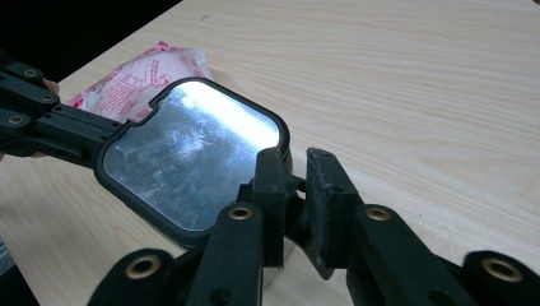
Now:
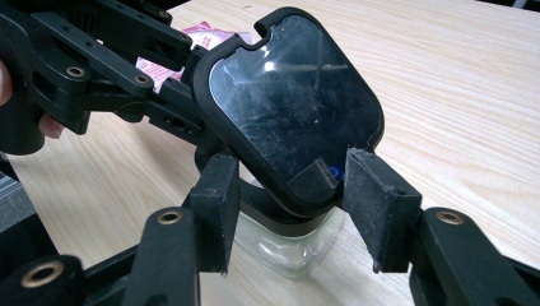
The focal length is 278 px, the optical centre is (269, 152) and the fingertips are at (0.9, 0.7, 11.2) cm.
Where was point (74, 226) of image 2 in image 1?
[49, 269]
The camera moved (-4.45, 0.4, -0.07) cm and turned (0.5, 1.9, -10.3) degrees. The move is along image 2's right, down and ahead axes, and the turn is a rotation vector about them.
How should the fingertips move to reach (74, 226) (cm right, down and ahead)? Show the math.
Same point in image 1: (49, 269)
Lens distortion: small
Corrected for the turn = (49, 269) rotated by (-0.5, -1.9, 10.3) degrees = (15, 232)
Disparity in x = 15 - 74 = -59 px
Pixels from centre = 15 - 269 = -254 px
Depth = (focal length * move right - pixels from centre * move ahead) / disparity = (278 * (-4.45) - (-254) * (-0.07)) / (-59) = (-1237.1 - 17.78) / (-59) = -1254.88 / (-59) = 21.3 cm
Right of the camera: about -15.1 cm
Down from the camera: about 5.7 cm
From the fingertips = (right, down, depth) - fingertips = (-15.1, 5.7, 21.3) - (0.9, 0.7, 11.2) = (-16.0, 5.0, 10.1) cm
Would the fingertips close on that exact spot? no
